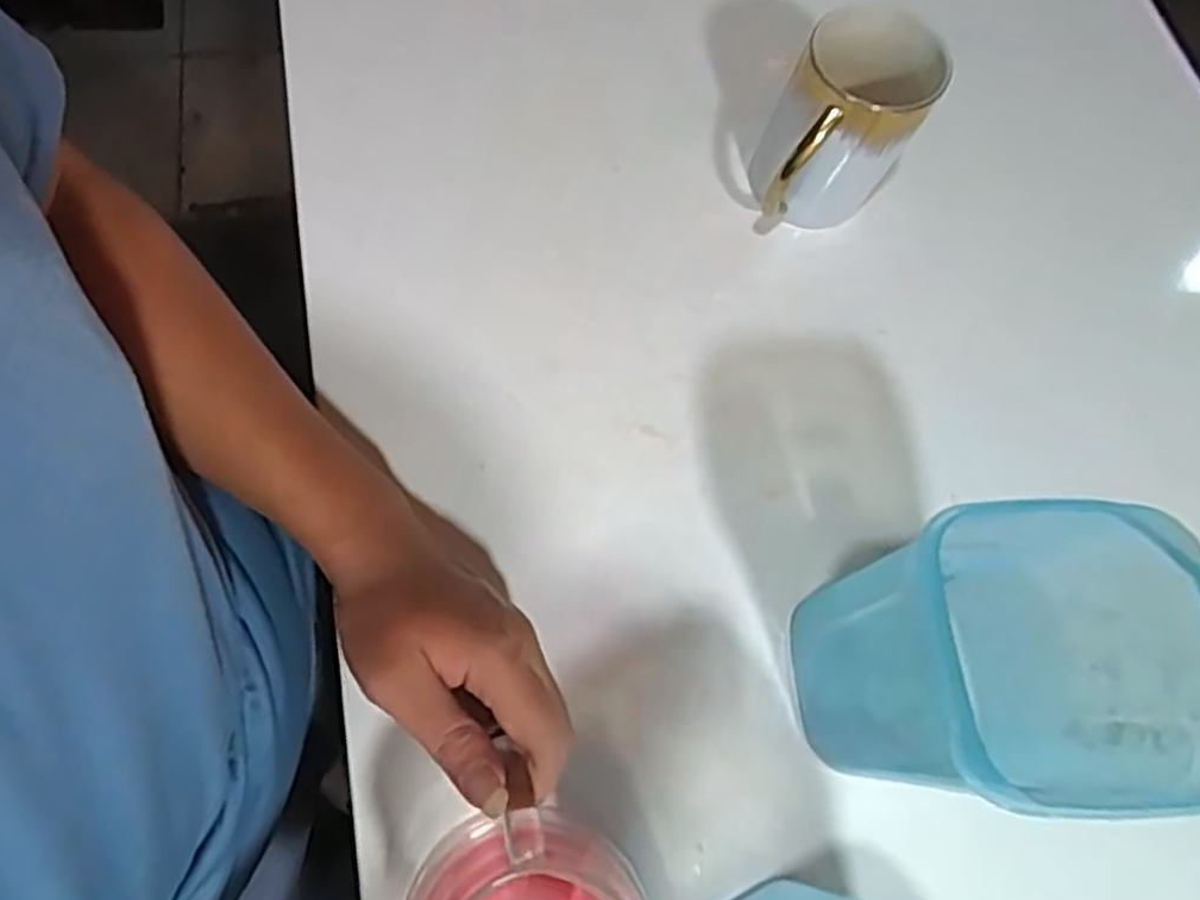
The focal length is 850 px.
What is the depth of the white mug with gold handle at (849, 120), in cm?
47.2
